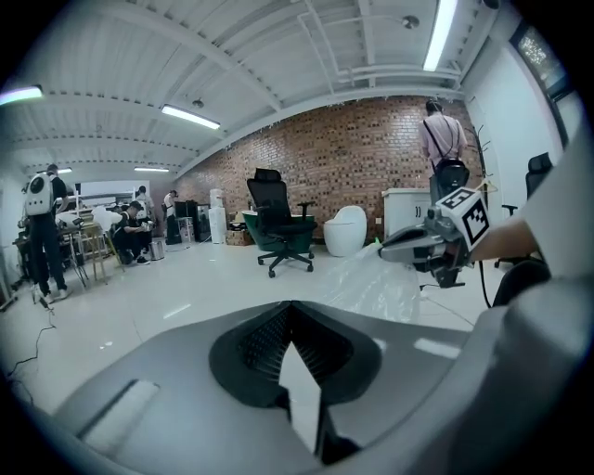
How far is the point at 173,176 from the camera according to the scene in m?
4.433

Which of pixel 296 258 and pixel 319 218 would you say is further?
pixel 319 218

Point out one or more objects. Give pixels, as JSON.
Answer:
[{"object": "bag", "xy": [376, 287]}]

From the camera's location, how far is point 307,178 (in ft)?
7.575

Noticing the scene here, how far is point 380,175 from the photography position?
71.15 inches

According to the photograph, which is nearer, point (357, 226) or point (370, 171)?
point (357, 226)

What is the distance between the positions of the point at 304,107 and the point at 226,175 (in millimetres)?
2331

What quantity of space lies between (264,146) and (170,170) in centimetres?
444.1

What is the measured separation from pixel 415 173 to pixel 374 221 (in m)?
0.976

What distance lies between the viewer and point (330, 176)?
2138mm

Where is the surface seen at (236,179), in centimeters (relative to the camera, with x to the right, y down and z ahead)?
(-130.5, -131.3, 302.3)

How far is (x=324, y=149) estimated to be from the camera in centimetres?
209.9

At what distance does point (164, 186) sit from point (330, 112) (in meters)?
6.178

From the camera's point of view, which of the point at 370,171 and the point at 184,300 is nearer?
the point at 184,300

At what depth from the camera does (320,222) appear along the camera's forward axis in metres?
2.334

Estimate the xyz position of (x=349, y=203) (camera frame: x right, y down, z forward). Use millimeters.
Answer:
(900, -505, 2086)

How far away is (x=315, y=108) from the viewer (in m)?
2.000

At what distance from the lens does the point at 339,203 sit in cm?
215.3
